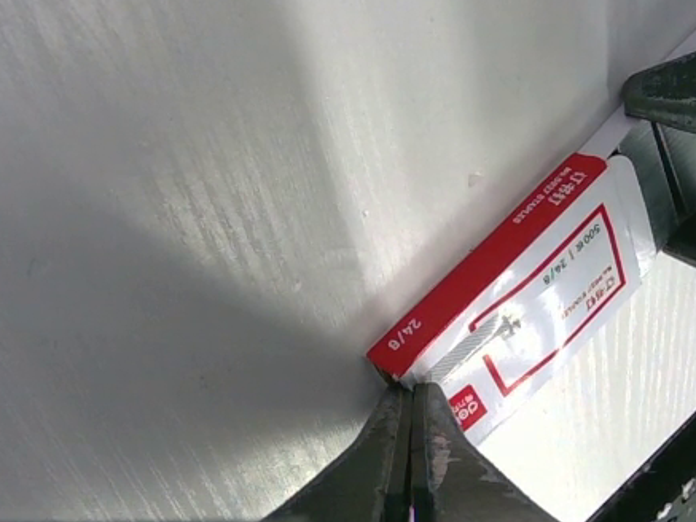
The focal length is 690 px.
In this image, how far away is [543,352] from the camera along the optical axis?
15.6 cm

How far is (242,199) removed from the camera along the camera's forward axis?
0.11 m

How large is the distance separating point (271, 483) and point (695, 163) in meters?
0.13

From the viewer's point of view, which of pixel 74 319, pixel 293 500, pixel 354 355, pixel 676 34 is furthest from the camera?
pixel 676 34

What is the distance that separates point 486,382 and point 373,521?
82 mm

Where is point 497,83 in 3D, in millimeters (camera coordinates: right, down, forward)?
(30, -35, 136)

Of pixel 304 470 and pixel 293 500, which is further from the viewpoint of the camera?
pixel 304 470

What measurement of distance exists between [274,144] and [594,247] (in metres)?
0.08

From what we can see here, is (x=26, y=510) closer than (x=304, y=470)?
Yes

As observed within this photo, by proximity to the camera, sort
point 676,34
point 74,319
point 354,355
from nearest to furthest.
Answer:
point 74,319 < point 354,355 < point 676,34

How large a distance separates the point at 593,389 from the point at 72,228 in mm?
158

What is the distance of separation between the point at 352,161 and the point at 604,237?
68 mm

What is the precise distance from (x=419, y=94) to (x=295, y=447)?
0.237ft

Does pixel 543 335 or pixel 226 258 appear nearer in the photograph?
pixel 226 258

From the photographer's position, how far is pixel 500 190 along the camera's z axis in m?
0.15

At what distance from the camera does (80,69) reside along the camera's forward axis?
9.3 cm

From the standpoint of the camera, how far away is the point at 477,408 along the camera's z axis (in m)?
0.15

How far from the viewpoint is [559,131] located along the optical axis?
0.495 feet

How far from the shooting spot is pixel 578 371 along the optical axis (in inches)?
7.58

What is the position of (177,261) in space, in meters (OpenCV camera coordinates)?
(-0.026, 0.000, 0.109)

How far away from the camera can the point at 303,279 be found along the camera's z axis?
0.408 feet

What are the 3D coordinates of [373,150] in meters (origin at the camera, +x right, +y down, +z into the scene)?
(0.005, -0.019, 0.124)

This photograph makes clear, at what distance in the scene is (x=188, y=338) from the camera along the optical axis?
0.378 ft
